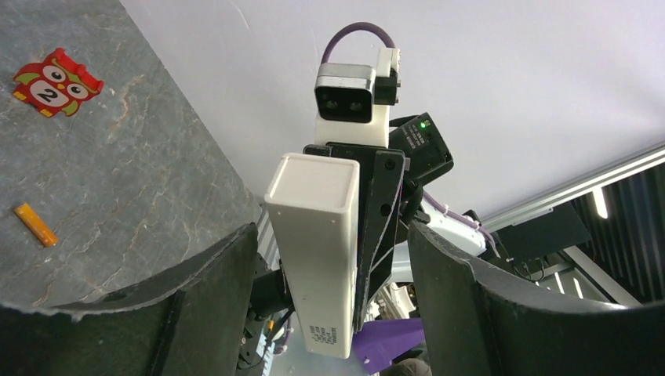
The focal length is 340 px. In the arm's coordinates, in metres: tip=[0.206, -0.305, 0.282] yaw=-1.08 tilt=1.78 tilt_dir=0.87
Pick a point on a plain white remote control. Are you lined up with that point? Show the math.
Plain white remote control: at (314, 259)
Going straight down, the gripper lands: below the image
Gap right in the image ≈ -0.003 m
Gap up in the image ≈ -0.019 m, ignoring height (the point only appears above the landing spot because of the viewpoint)
Image right, in the arm's axes = (cos(yaw), sin(yaw)) = (cos(-1.08), sin(-1.08)) = (0.471, -0.882)
Image up, in the arm's axes = (-sin(yaw), cos(yaw)) = (0.882, 0.471)
Move = gap right * image right + gap up * image up = -0.003 * (0.471, -0.882) + (-0.019) * (0.882, 0.471) = (-0.018, -0.006) m
Target = tip + move = (0.206, -0.305) + (-0.018, -0.006) = (0.188, -0.311) m
Length of the move = sqrt((-0.018)^2 + (-0.006)^2) = 0.019 m
Lined up (within 0.02 m)? 0.019 < 0.02, so yes
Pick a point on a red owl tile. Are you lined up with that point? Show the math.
Red owl tile: at (56, 82)
Going straight down, the gripper lands: below the image
Gap right in the image ≈ -0.169 m
Gap up in the image ≈ 0.224 m
Image right, in the arm's axes = (cos(yaw), sin(yaw)) = (cos(-1.08), sin(-1.08)) = (0.471, -0.882)
Image up, in the arm's axes = (-sin(yaw), cos(yaw)) = (0.882, 0.471)
Move = gap right * image right + gap up * image up = -0.169 * (0.471, -0.882) + 0.224 * (0.882, 0.471) = (0.118, 0.255) m
Target = tip + move = (0.206, -0.305) + (0.118, 0.255) = (0.324, -0.050) m
Length of the move = sqrt(0.118^2 + 0.255^2) = 0.281 m
Lined up (within 0.02 m)? 0.281 >= 0.02, so no
